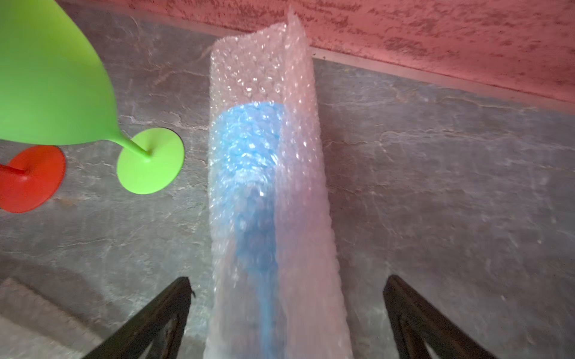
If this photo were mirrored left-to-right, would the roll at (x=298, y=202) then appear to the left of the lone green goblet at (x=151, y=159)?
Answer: yes
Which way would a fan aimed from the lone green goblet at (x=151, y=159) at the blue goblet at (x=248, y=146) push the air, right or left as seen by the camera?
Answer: right
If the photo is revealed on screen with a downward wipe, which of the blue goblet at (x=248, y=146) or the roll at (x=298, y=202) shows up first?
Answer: the blue goblet
